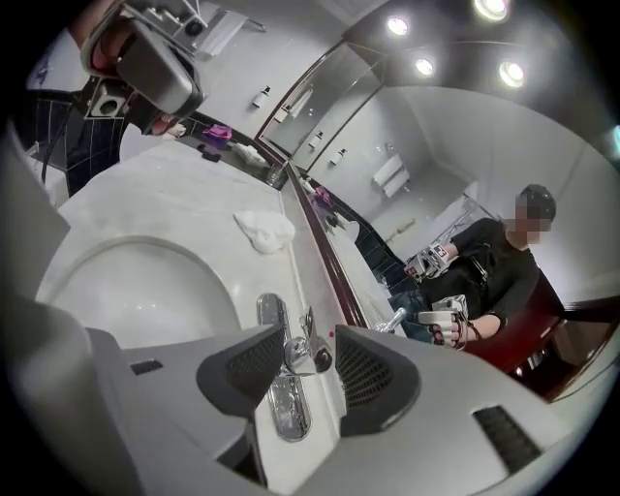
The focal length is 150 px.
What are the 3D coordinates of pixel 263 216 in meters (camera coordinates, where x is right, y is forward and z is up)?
(-0.146, 0.423, 0.103)

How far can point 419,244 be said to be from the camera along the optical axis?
152.7 cm

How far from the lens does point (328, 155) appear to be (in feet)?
3.770

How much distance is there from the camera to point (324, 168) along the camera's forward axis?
1.228 m

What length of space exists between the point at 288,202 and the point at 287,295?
426 mm

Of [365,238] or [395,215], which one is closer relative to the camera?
[395,215]

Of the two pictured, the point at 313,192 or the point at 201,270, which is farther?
the point at 313,192

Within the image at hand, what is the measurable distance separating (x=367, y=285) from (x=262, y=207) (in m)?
0.600

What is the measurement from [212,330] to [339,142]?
143.7cm

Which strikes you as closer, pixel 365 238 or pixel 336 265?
pixel 336 265

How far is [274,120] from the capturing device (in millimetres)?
882

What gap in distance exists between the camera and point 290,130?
1331 millimetres

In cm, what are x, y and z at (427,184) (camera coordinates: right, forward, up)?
(133.5, 134.1, 76.0)

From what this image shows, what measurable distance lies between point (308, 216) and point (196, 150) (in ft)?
2.001

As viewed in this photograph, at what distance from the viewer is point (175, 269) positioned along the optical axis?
19.6cm

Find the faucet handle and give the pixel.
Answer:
(310, 351)

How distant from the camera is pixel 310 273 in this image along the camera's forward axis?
1.183 feet

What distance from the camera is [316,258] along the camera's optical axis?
1.186ft
